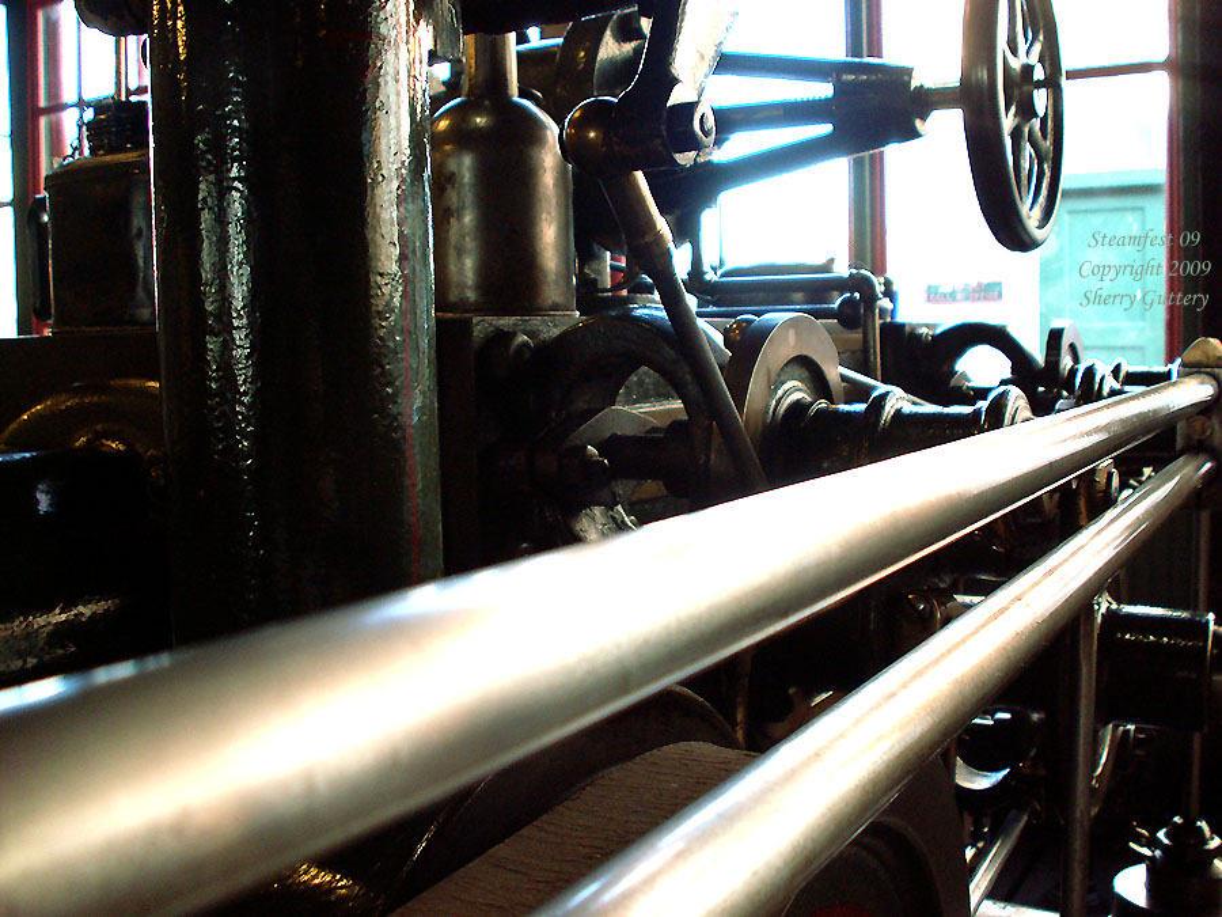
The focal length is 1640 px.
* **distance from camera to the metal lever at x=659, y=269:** 212 cm
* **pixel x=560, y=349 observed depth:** 215 cm
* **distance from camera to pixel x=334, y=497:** 176 cm
